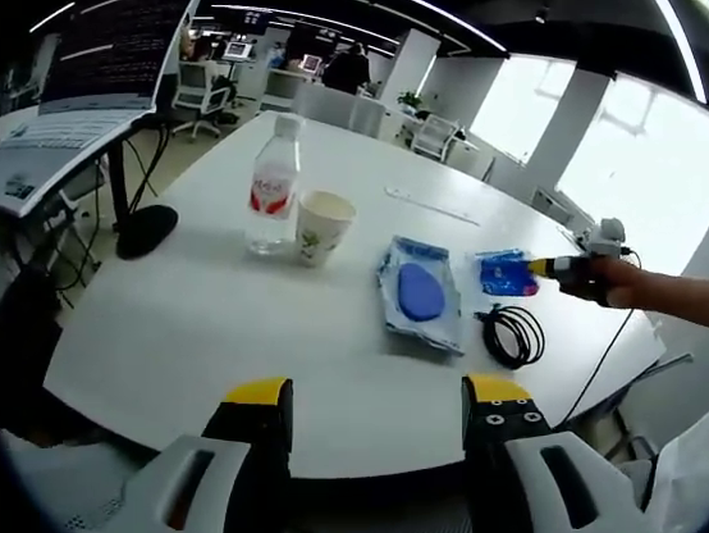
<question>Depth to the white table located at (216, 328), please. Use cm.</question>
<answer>22.6 cm from the camera.</answer>
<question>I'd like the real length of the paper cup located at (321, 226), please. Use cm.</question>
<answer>9.1 cm.</answer>
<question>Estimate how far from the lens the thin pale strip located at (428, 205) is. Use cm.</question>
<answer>I'd estimate 69.5 cm.</answer>
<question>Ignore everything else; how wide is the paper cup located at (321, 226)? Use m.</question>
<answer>My estimate is 0.059 m.</answer>
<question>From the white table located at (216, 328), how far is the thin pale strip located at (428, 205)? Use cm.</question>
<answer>Straight line: 59.1 cm.</answer>
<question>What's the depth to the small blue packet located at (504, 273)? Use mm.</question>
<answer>Roughly 452 mm.</answer>
